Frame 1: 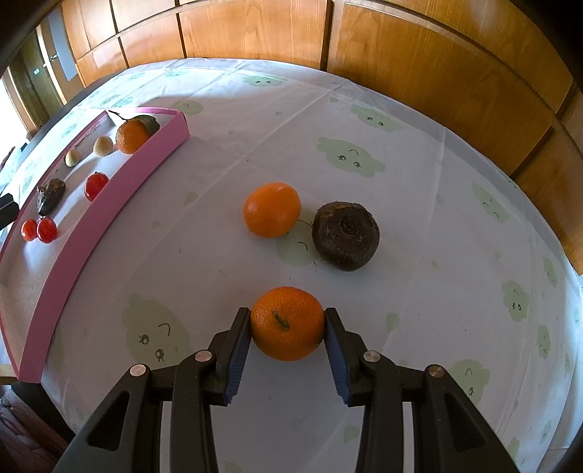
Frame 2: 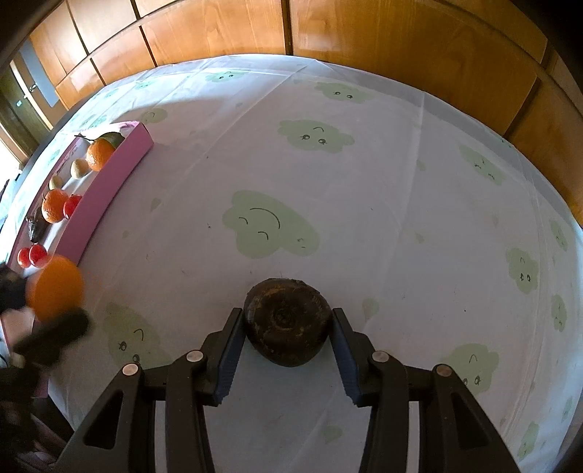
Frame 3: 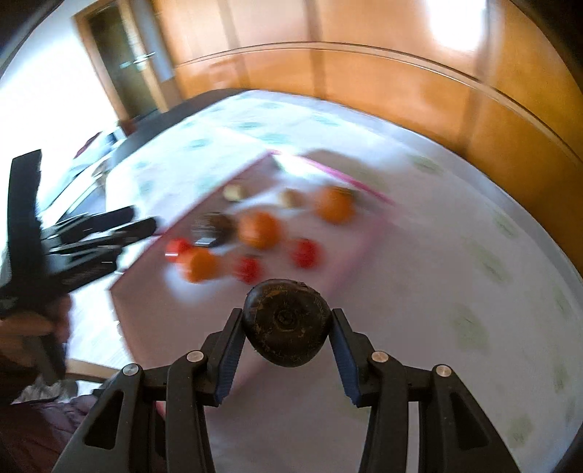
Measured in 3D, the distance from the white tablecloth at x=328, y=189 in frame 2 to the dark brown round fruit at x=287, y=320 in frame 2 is 97 millimetres.
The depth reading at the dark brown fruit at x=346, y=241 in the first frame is 132 millimetres.
